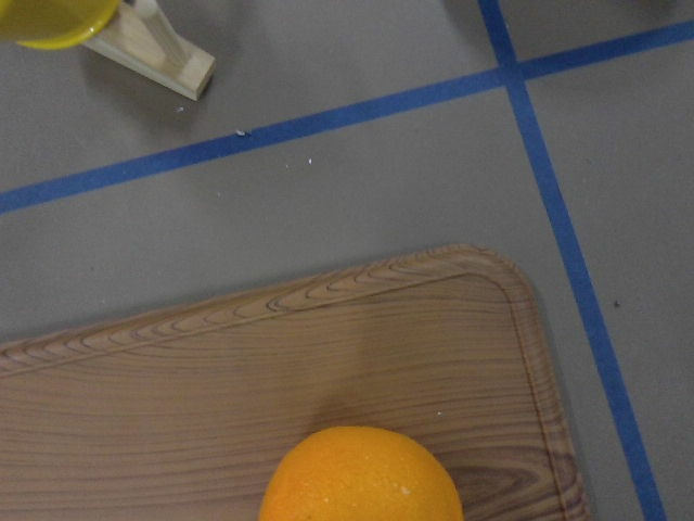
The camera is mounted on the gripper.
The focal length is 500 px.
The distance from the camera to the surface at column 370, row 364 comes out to 0.214 m.
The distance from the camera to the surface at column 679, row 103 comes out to 0.226 m.
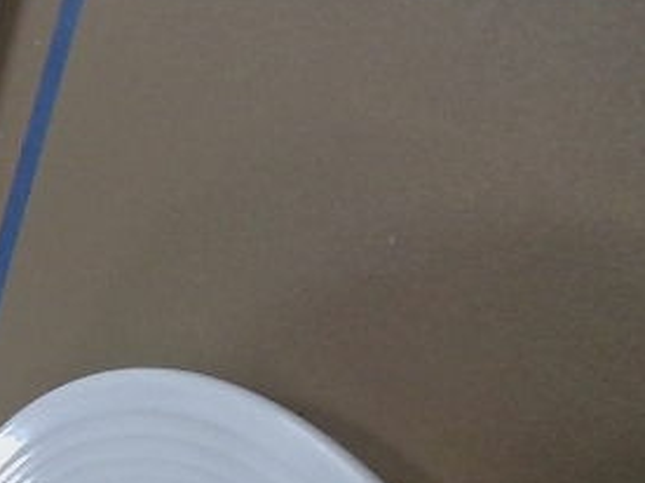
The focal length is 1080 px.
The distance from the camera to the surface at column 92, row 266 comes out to 0.273 m.
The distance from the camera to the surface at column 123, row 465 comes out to 0.202 m.
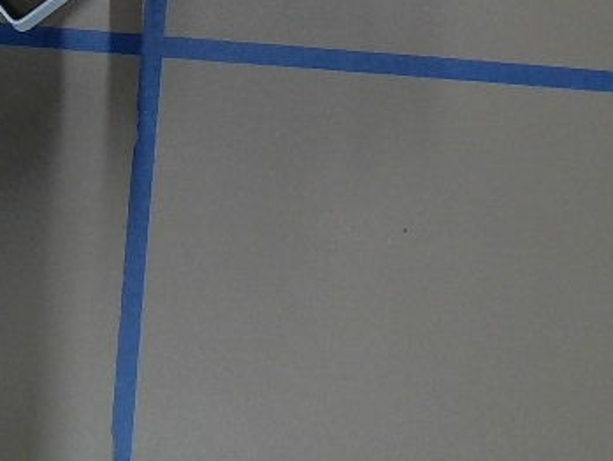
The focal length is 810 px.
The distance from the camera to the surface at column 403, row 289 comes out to 0.397 m.
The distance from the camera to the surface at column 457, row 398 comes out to 0.403 m.
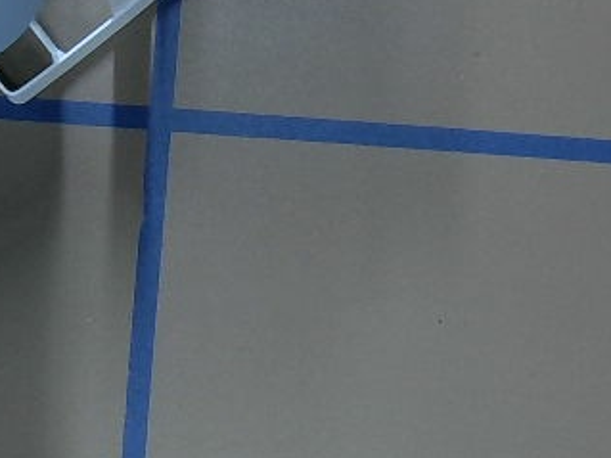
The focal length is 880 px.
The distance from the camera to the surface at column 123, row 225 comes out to 0.376 m.
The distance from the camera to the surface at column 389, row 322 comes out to 0.388 m.
